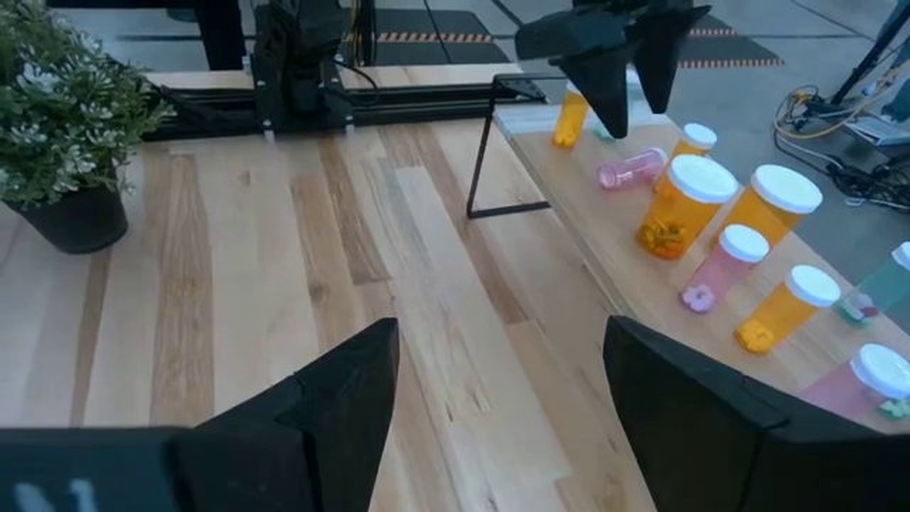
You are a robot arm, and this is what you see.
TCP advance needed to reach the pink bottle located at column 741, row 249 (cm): 16.1
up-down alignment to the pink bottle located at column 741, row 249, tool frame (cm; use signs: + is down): 3.4
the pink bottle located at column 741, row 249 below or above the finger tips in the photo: above
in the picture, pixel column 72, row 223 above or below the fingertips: above
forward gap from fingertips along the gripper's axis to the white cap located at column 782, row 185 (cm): 21.9
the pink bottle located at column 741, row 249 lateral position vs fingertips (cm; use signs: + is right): 15.5
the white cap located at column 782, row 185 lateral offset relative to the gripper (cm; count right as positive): 21.2
